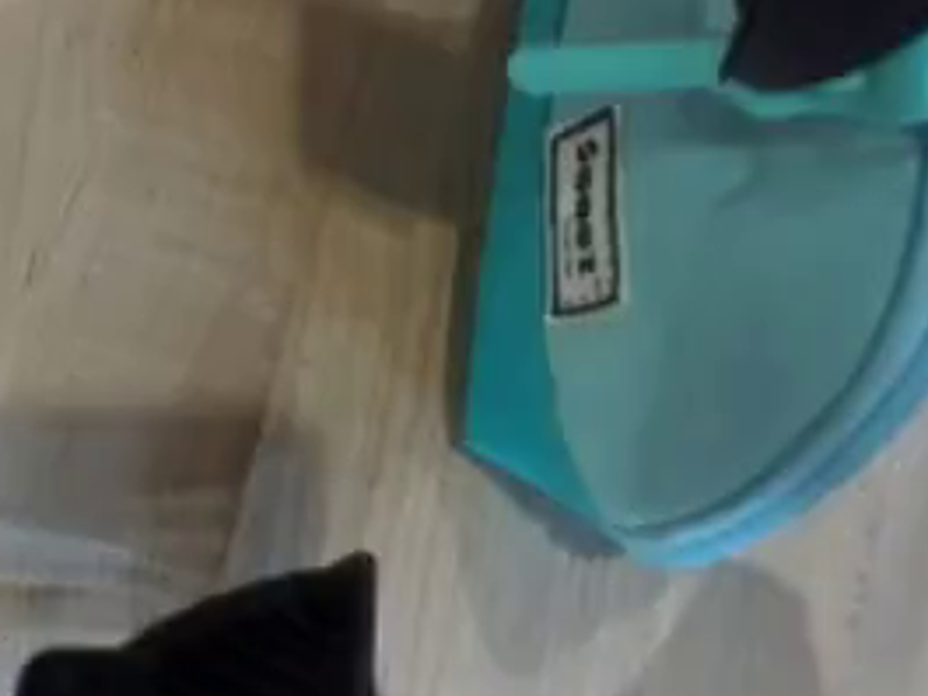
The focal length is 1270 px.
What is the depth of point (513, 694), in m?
0.254
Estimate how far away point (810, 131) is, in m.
0.187
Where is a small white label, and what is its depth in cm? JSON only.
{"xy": [586, 141], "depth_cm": 22.0}
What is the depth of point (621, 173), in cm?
21.3
